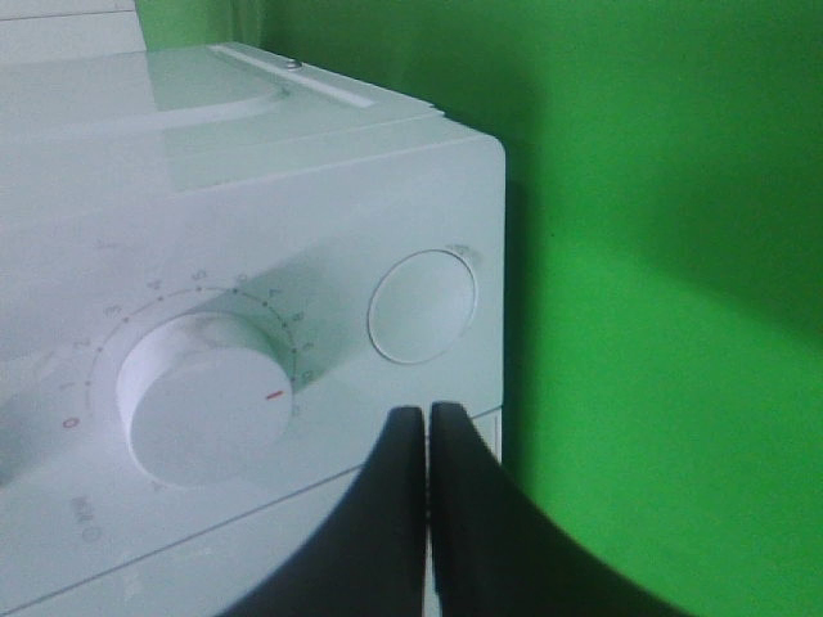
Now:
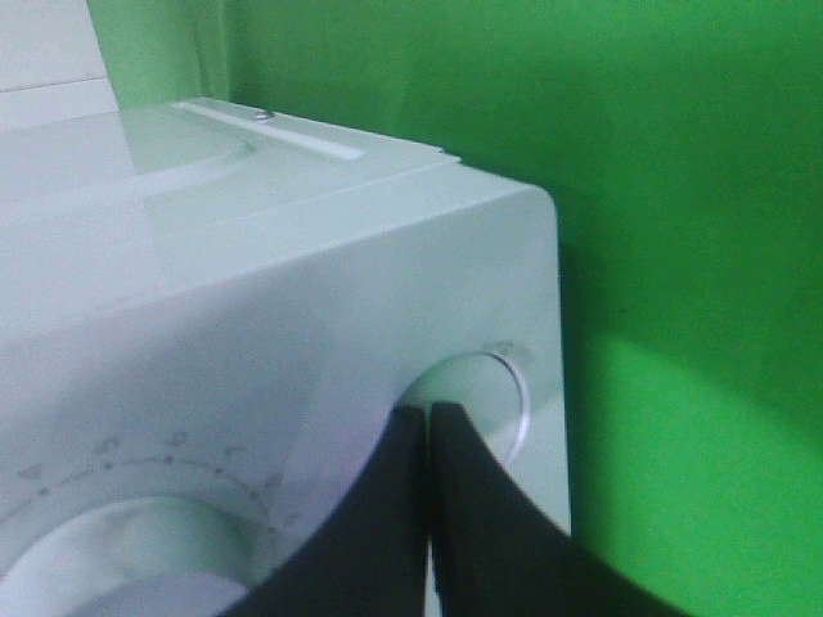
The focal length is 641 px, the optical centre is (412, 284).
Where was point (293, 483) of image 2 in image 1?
[311, 322]
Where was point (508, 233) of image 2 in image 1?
[470, 168]
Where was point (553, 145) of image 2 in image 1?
[513, 109]
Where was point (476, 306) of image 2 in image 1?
[444, 217]
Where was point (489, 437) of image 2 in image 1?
[449, 314]
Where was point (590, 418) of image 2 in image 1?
[525, 315]
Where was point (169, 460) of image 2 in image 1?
[235, 291]
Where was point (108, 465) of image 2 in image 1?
[199, 288]
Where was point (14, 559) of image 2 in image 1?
[139, 338]
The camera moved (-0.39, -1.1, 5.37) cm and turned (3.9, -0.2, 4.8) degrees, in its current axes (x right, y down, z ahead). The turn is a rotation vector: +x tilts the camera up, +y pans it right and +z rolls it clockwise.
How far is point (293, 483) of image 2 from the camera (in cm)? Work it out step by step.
Match in image 1: (311, 322)
Lens distortion: small
Corrected for the turn = (311, 322) rotated by (-3.9, 0.2, -4.8) degrees = (318, 374)
Shift in y = 374 - 483 = -109 px
Pixels from centre = 374 - 284 = 90 px
Depth = (focal length × move down - pixels from centre × move ahead) / shift = (641 × (-1.1) - 90 × 5.37) / (-109) = (-705.1 - 483.3) / (-109) = -1188.4 / (-109) = 10.9 cm
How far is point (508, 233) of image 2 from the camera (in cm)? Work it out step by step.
Match in image 1: (470, 168)
Lens distortion: small
Corrected for the turn = (470, 168) rotated by (-3.9, 0.2, -4.8) degrees = (464, 208)
Shift in x = 464 - 508 = -44 px
Pixels from centre = 464 - 412 = 52 px
Depth = (focal length × move right - pixels from centre × move ahead) / shift = (641 × (-0.39) - 52 × 5.37) / (-44) = (-249.99 - 279.24) / (-44) = -529.23 / (-44) = 12.0 cm
